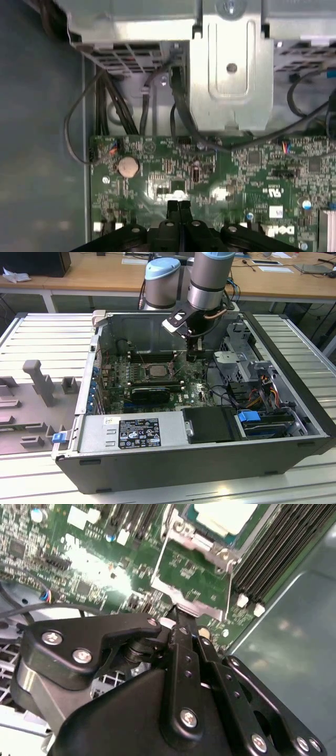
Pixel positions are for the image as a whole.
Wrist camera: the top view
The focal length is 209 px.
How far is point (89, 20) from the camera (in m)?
0.124
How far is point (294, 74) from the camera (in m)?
0.209
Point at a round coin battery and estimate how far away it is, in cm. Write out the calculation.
Pixel: (127, 167)
Edges: (120, 159), (135, 173)
Apparent span = √((135 - 120)² + (173 - 159)²) = 21 px
Actual span ≈ 2.0 cm
Depth = focal length · actual span / apparent span = 209 · 2.0 / 21 = 19.9 cm
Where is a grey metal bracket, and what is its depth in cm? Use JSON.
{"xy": [231, 79], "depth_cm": 12.0}
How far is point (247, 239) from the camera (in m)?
0.099
